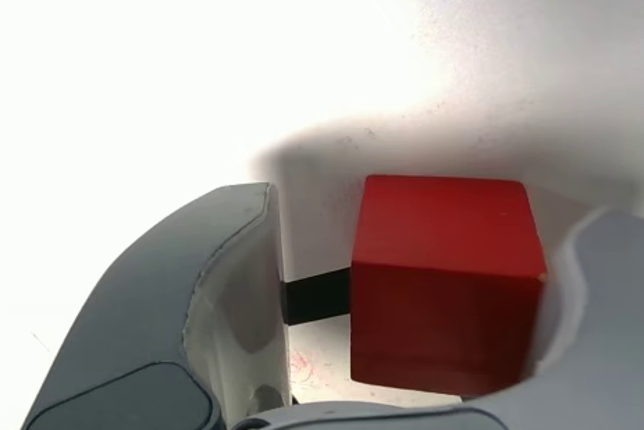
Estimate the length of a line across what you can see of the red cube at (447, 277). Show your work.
Actual span ~ 5.4 cm
Opposite edges: (442, 392), (453, 178)
Apparent span = sqrt((453 - 442)**2 + (392 - 178)**2) = 214 px
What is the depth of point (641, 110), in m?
0.12
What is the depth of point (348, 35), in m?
0.13
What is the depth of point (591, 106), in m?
0.12
